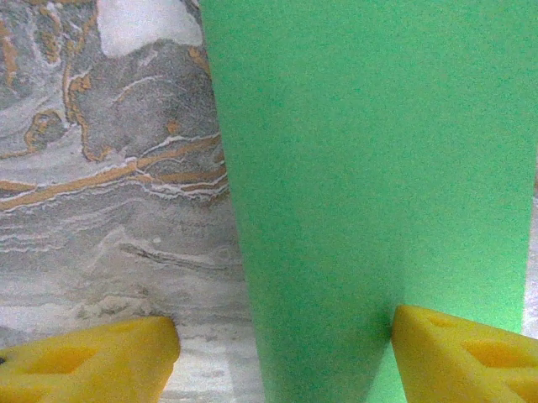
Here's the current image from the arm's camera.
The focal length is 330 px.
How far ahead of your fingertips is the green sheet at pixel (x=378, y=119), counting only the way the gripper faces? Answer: approx. 0.013 meters
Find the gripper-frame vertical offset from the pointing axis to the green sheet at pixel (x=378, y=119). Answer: up: 0.055 meters
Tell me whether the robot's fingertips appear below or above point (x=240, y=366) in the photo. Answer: above
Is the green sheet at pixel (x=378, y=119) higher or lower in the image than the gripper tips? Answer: higher
